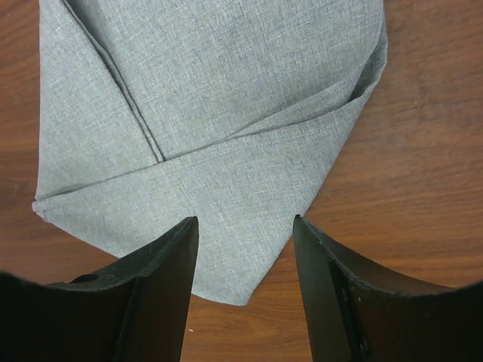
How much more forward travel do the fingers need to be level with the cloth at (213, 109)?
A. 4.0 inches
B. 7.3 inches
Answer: A
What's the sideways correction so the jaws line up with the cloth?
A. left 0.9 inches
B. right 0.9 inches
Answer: A
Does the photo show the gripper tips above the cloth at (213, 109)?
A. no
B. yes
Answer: A
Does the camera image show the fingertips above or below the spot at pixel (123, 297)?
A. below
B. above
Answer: B
